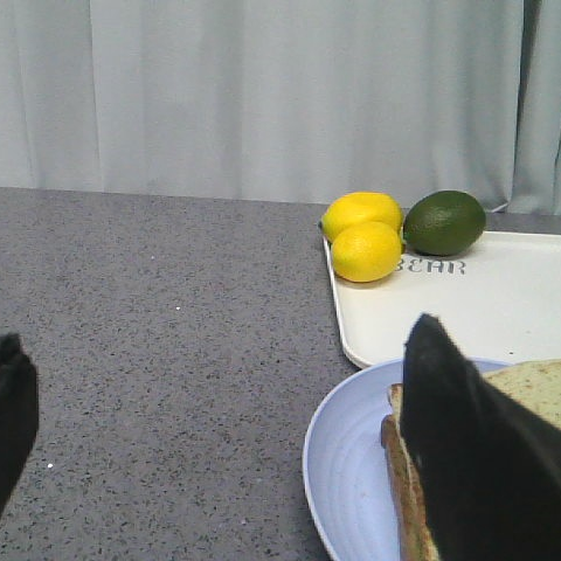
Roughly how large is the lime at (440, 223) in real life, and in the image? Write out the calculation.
Physical size ≈ 7.9 cm
Endpoints: (404, 223), (485, 223)
Size in pixels = 485 - 404 = 81 px
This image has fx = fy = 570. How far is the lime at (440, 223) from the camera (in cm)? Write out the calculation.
Distance from the camera = focal length × physical size / size in pixels = 570 × 7.9 / 81 = 55.6 cm
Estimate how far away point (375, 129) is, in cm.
71.0
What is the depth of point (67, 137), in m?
0.732
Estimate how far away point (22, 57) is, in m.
0.693
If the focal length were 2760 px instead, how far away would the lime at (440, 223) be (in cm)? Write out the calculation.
Distance from the camera = focal length × physical size / size in pixels = 2760 × 7.9 / 81 = 269.2 cm
